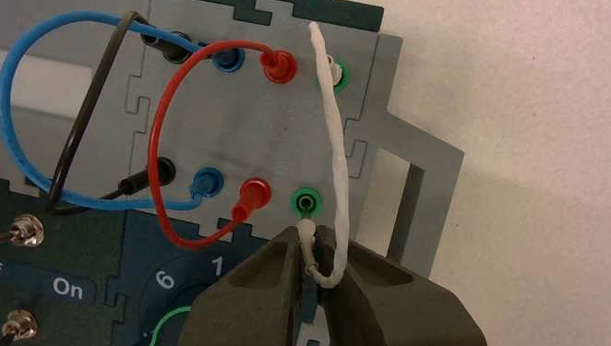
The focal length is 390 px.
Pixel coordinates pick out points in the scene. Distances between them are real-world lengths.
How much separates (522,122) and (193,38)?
203 millimetres

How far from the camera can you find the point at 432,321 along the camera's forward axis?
74 mm

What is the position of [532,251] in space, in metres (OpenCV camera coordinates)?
(0.148, 0.051, 0.264)

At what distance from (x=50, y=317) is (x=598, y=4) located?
35.3 cm

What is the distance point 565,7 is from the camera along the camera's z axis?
0.238 metres

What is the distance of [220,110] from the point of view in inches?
6.79

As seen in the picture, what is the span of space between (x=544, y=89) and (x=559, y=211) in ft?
0.257

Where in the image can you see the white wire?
[339, 155]

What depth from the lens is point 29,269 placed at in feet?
0.631

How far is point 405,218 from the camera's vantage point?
187mm

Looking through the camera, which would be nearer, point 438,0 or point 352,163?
point 352,163

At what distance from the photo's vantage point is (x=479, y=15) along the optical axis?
9.50 inches

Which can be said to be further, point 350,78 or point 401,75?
point 401,75

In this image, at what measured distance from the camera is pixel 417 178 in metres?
0.181

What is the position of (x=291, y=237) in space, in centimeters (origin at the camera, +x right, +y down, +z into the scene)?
(-0.5, 2.0, 12.3)

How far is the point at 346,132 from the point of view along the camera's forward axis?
0.171 m

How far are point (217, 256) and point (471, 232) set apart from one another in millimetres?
170
